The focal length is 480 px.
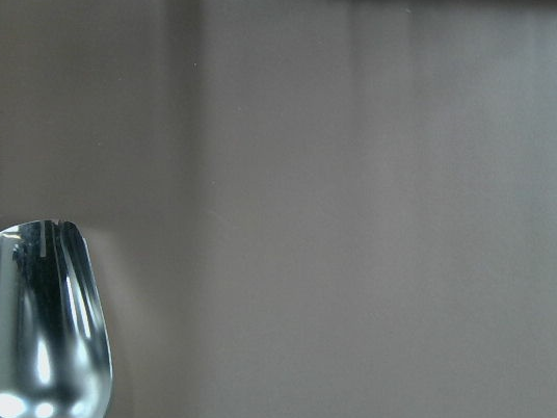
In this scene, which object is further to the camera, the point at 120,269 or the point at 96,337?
the point at 120,269

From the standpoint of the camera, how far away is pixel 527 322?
12.76 inches

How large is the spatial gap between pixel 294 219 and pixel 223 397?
0.424 ft

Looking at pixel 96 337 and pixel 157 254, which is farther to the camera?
pixel 157 254

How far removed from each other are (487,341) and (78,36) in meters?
0.342

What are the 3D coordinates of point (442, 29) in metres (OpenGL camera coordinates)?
(0.110, 0.121, -0.317)

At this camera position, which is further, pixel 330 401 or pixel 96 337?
pixel 330 401

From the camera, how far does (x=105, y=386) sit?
30.1 centimetres

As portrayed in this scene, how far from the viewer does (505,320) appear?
324 mm

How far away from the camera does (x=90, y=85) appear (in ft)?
1.054

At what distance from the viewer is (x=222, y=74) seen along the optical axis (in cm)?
32.0

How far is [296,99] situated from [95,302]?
184mm

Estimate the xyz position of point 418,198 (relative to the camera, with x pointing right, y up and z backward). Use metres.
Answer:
(0.095, 0.007, -0.322)

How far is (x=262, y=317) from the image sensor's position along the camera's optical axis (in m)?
0.326

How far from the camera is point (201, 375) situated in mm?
328

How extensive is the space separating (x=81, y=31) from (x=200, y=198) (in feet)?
0.438

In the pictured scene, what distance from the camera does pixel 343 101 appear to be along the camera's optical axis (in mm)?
320

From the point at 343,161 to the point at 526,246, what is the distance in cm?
13.9

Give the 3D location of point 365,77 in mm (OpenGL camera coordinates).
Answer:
(58, 88, -319)

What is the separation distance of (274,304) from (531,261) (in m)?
0.178

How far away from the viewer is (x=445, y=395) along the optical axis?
327 millimetres
